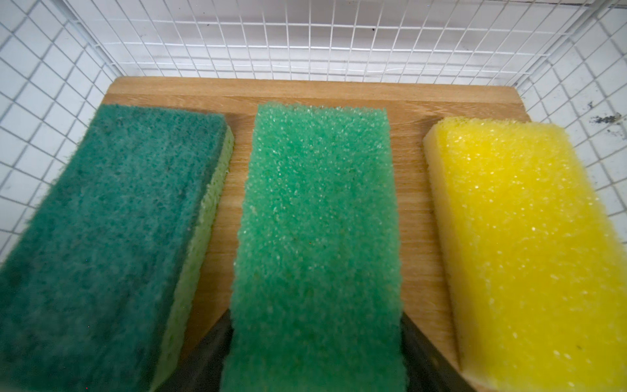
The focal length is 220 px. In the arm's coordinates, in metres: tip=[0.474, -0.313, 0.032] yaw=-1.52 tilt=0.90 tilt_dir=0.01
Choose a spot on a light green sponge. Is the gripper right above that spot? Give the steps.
Light green sponge: pixel (315, 237)
Spot straight below the gripper: (310, 318)
Offset right in the image ≈ 0.001 m
Offset up in the image ≈ 0.029 m
Image right, in the arm's axes = (cos(yaw), sin(yaw)) = (cos(-1.52), sin(-1.52)) = (0.051, -0.999)
Image up, in the arm's axes = (-sin(yaw), cos(yaw)) = (0.999, 0.051)
Move = offset right * image right + offset up * image up = 0.001 * (0.051, -0.999) + 0.029 * (0.999, 0.051) = (0.029, 0.000) m
Goal = tip + move = (0.474, -0.313) + (0.029, 0.000) = (0.503, -0.313) m
Length of the move = sqrt(0.029^2 + 0.000^2) = 0.029 m
Lined up (within 0.02 m)? 0.029 >= 0.02, so no
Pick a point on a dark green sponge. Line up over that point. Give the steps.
Dark green sponge: pixel (112, 237)
Spot straight below the gripper: (310, 318)
Offset right in the image ≈ -0.083 m
Offset up in the image ≈ 0.029 m
Image right, in the arm's axes = (cos(yaw), sin(yaw)) = (cos(-1.52), sin(-1.52)) = (0.051, -0.999)
Image up, in the arm's axes = (-sin(yaw), cos(yaw)) = (0.999, 0.051)
Move = offset right * image right + offset up * image up = -0.083 * (0.051, -0.999) + 0.029 * (0.999, 0.051) = (0.025, 0.084) m
Goal = tip + move = (0.474, -0.313) + (0.025, 0.084) = (0.499, -0.229) m
Length of the move = sqrt(0.025^2 + 0.084^2) = 0.088 m
Lined up already (within 0.02 m)? 0.088 >= 0.02, so no
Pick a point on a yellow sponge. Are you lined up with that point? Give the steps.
Yellow sponge: pixel (522, 244)
Spot straight below the gripper: (310, 318)
Offset right in the image ≈ 0.090 m
Offset up in the image ≈ 0.025 m
Image right, in the arm's axes = (cos(yaw), sin(yaw)) = (cos(-1.52), sin(-1.52)) = (0.051, -0.999)
Image up, in the arm's axes = (-sin(yaw), cos(yaw)) = (0.999, 0.051)
Move = offset right * image right + offset up * image up = 0.090 * (0.051, -0.999) + 0.025 * (0.999, 0.051) = (0.030, -0.089) m
Goal = tip + move = (0.474, -0.313) + (0.030, -0.089) = (0.504, -0.402) m
Length of the move = sqrt(0.030^2 + (-0.089)^2) = 0.094 m
Lined up (within 0.02 m)? 0.094 >= 0.02, so no
